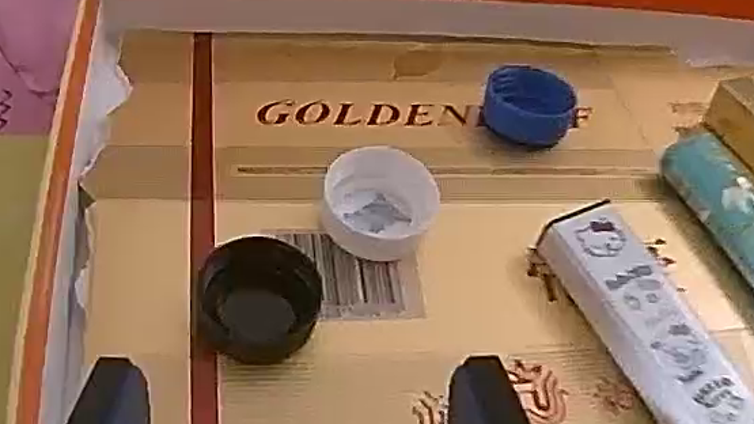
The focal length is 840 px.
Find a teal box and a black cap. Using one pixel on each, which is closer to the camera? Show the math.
Teal box: at (750, 220), depth: about 22.5 cm
Black cap: at (261, 298), depth: about 19.9 cm
Comparison: 19.9 < 22.5
Answer: black cap
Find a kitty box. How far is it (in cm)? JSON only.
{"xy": [648, 336], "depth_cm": 19.4}
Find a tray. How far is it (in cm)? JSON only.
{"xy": [586, 143], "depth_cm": 26.4}
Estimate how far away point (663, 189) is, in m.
0.25
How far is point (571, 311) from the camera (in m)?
0.21
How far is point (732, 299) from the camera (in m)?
0.22
